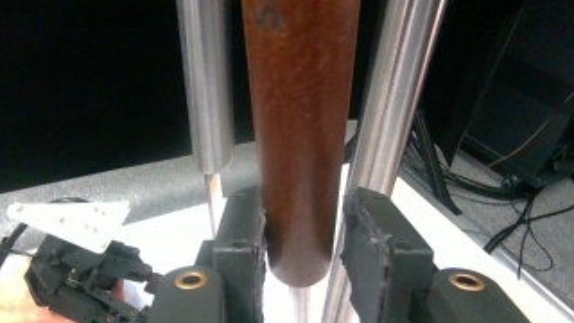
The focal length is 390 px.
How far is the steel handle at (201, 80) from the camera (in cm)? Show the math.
Real size ≈ 1.5 cm
Endpoints: (186, 82), (228, 78)
Size in the image = √((228 − 186)² + (82 − 78)²) = 42 px
Distance = focal length × real size / size in the image = 390 × 1.5 / 42 = 13.9 cm
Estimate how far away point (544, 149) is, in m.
1.377
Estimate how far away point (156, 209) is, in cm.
133.1
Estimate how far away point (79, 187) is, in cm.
137.8
